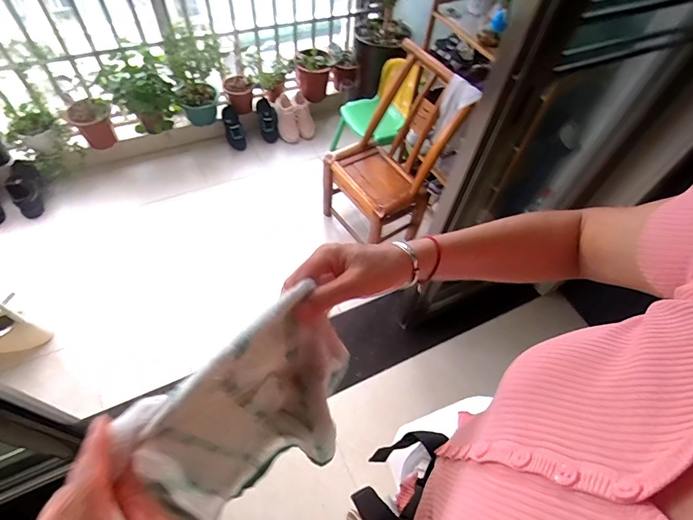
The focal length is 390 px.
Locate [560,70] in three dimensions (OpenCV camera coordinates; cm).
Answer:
(40.3, -35.7, 74.0)

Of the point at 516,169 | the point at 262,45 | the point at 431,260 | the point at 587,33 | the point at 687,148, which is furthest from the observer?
the point at 262,45

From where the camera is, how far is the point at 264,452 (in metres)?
0.551

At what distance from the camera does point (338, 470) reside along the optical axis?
122.5 centimetres

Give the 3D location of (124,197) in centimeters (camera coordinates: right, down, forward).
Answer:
(-105.9, -29.8, 187.5)

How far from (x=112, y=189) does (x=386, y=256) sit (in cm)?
190.2

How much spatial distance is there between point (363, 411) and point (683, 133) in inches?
48.55

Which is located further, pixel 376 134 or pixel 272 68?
pixel 272 68

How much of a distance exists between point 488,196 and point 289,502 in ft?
4.209

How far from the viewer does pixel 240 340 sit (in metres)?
0.308

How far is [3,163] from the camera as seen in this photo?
1.701 metres

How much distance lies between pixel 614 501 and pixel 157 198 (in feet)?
6.854

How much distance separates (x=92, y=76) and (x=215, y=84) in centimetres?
49.7

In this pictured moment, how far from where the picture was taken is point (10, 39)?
1485 millimetres

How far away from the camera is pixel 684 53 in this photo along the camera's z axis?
34.90 inches

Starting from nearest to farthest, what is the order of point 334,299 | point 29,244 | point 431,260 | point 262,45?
1. point 334,299
2. point 431,260
3. point 29,244
4. point 262,45

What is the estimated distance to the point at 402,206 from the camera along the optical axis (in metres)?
1.516

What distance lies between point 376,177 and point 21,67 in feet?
4.799

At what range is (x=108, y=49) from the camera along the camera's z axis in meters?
1.634

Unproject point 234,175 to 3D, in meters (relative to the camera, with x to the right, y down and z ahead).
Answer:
(-0.559, -0.424, 1.965)

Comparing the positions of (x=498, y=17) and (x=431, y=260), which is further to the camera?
(x=498, y=17)

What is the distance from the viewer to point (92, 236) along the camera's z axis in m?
1.820

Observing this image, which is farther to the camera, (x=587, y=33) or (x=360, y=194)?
(x=360, y=194)
